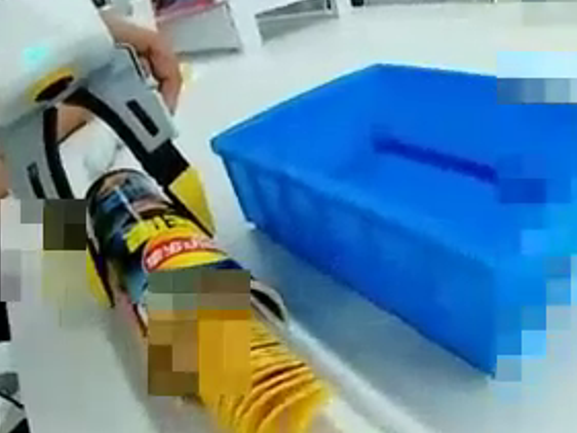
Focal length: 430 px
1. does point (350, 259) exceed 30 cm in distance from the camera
No.
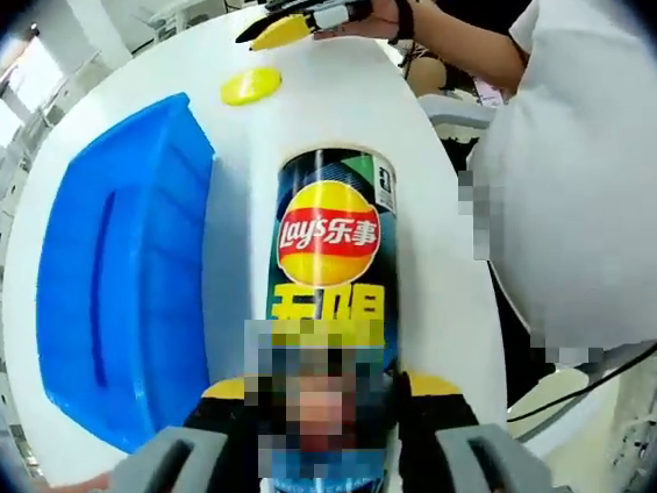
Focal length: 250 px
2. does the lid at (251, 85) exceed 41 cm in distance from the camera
No.
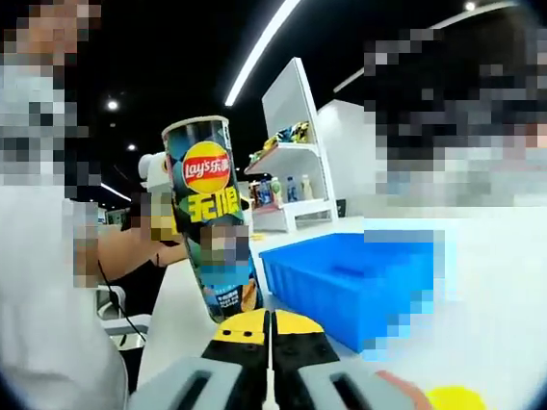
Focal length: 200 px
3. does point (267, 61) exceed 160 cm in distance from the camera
Yes.
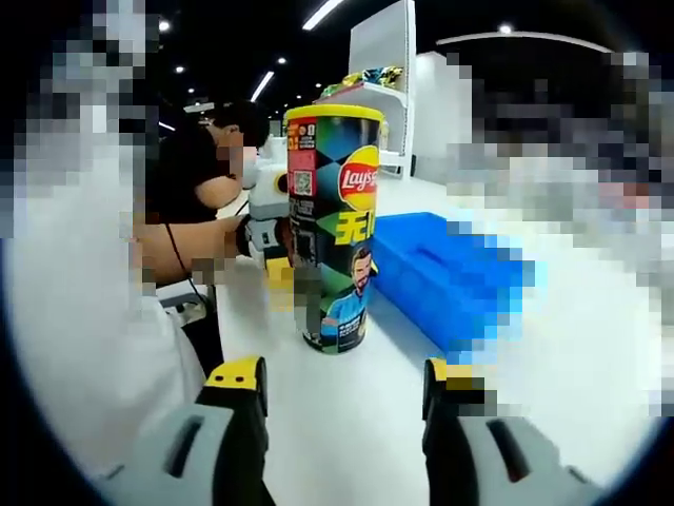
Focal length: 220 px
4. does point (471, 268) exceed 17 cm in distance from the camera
Yes.
